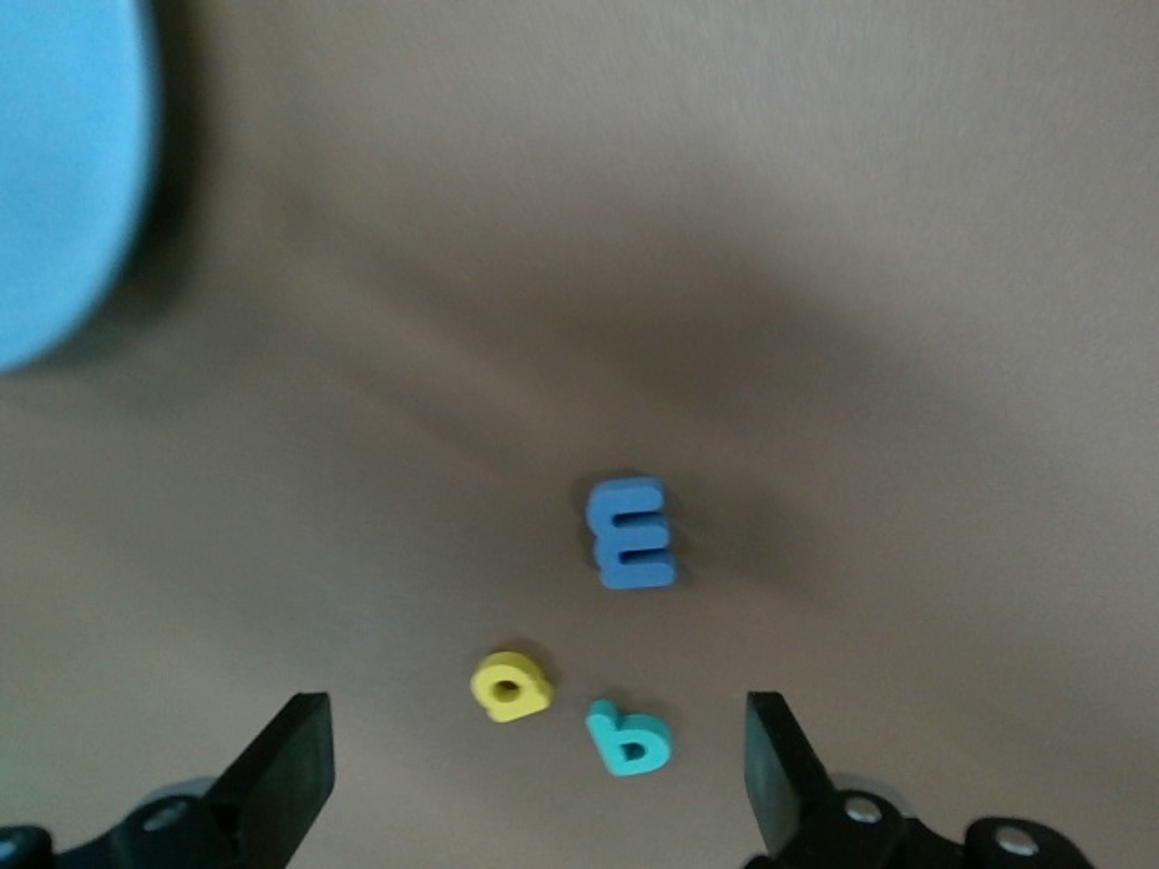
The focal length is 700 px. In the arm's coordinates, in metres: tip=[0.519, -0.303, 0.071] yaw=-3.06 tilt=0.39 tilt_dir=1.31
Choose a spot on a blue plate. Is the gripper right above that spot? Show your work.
Blue plate: pixel (78, 58)
Where the gripper would land: (583, 532)
Error right in the image ≈ -0.130 m
Error up in the image ≈ 0.141 m
Image right, in the arm's axes = (cos(yaw), sin(yaw)) = (cos(-3.06), sin(-3.06)) = (-0.997, -0.082)
Image up, in the arm's axes = (-sin(yaw), cos(yaw)) = (0.082, -0.997)
Move = error right × image right + error up × image up = -0.130 × (-0.997, -0.082) + 0.141 × (0.082, -0.997) = (0.141, -0.130) m
Target = tip + move = (0.519, -0.303) + (0.141, -0.130) = (0.660, -0.433) m
Length of the move = √(0.141² + (-0.130)²) = 0.192 m
Lined up (within 0.02 m)? 0.192 ≥ 0.02, so no
